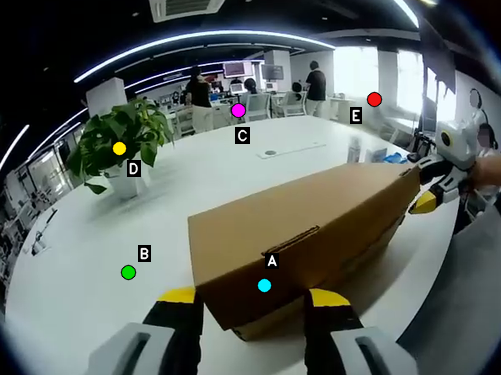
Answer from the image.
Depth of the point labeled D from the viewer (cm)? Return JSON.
{"value_cm": 36}
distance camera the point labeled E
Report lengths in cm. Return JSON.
{"value_cm": 323}
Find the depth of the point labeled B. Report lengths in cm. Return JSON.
{"value_cm": 25}
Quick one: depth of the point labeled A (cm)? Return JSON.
{"value_cm": 9}
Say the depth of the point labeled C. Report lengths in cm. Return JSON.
{"value_cm": 275}
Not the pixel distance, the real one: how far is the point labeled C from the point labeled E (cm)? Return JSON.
{"value_cm": 341}
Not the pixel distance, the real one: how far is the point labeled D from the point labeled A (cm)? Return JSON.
{"value_cm": 47}
